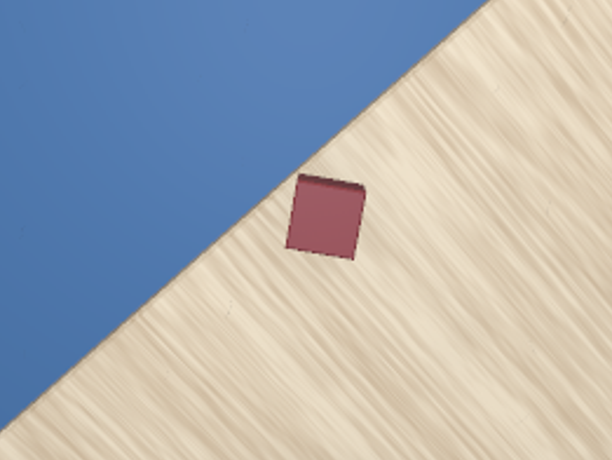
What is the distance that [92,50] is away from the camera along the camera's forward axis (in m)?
0.92

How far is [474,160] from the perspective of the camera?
30.4cm

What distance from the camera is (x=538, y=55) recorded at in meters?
0.30

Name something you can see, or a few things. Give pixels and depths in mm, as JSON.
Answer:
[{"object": "cube", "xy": [327, 217], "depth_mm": 282}]

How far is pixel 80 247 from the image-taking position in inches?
38.02

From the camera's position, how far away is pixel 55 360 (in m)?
0.99

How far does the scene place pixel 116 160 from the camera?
94.5 centimetres

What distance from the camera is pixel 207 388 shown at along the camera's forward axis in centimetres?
32.4
